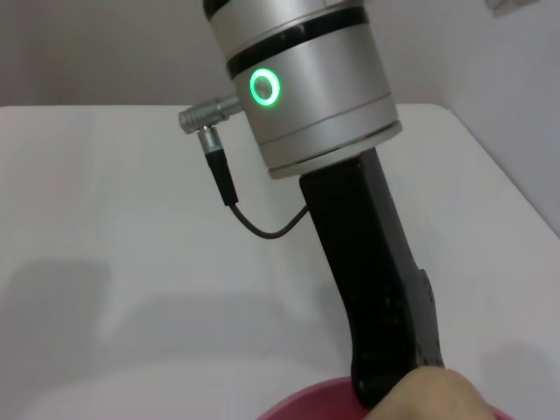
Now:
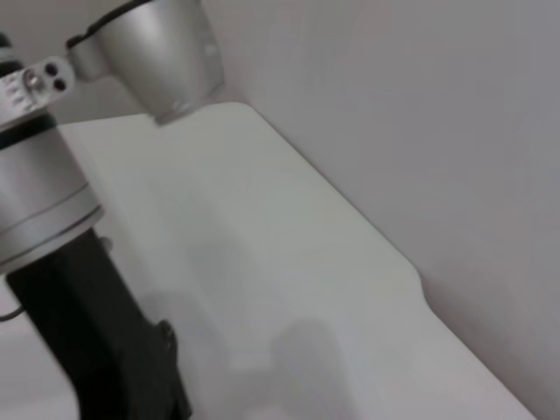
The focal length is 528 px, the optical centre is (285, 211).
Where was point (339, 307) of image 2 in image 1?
[537, 349]
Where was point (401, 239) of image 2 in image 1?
out of view
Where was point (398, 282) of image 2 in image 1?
out of view
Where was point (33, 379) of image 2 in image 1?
[226, 342]
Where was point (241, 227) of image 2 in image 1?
[433, 238]
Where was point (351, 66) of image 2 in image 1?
out of view
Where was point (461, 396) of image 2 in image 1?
out of view
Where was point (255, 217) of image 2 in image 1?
[449, 230]
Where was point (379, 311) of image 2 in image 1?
out of view
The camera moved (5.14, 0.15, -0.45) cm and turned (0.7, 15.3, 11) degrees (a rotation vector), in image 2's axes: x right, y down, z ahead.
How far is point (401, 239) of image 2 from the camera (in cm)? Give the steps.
Same point in image 1: out of view, so can't triangulate
Depth by eye: about 52.5 cm
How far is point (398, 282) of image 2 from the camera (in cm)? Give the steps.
Same point in image 1: out of view, so can't triangulate
Depth by eye: about 50.3 cm
